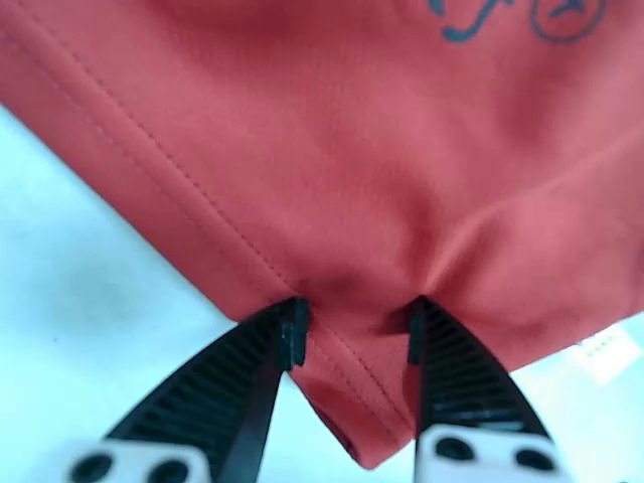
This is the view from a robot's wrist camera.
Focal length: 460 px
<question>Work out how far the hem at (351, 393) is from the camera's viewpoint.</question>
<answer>13.9 cm.</answer>
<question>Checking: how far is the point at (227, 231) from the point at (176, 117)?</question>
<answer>3.1 cm.</answer>
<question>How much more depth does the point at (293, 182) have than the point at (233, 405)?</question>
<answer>3.1 cm.</answer>
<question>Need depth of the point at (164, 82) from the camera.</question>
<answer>10.7 cm.</answer>
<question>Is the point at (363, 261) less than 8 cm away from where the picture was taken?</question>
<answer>No.</answer>
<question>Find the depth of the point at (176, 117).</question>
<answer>11.0 cm.</answer>
